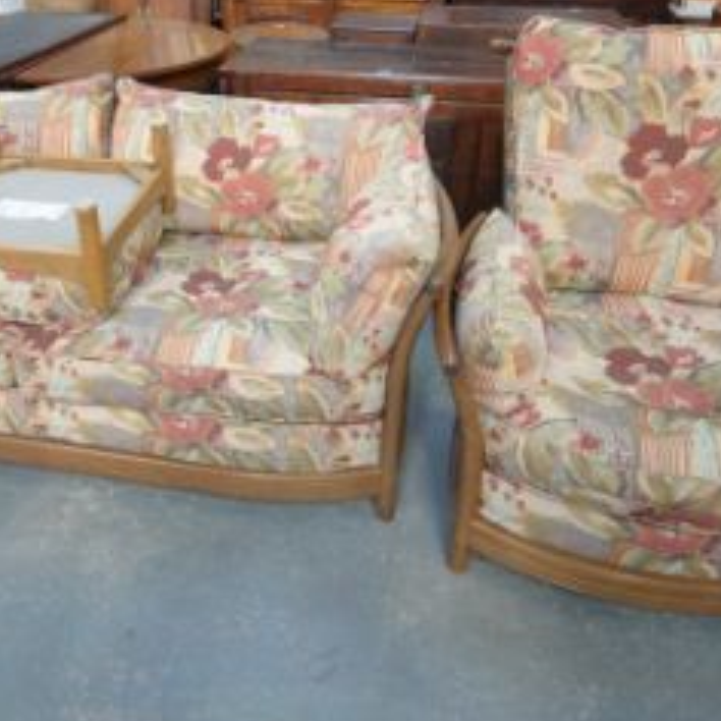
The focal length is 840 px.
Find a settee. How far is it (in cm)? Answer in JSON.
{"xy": [35, 368], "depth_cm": 151.5}
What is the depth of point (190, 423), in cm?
150.0
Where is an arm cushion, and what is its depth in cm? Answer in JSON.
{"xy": [377, 245], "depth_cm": 134.0}
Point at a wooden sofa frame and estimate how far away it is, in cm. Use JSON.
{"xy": [77, 453], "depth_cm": 159.3}
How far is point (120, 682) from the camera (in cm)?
133.7
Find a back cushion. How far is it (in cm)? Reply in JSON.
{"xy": [670, 151], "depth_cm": 153.2}
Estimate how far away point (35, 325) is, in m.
1.547
